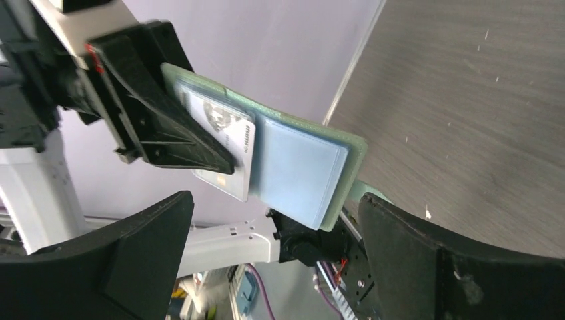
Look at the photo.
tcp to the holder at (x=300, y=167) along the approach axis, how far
4.1 cm
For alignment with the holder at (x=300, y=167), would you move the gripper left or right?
Right
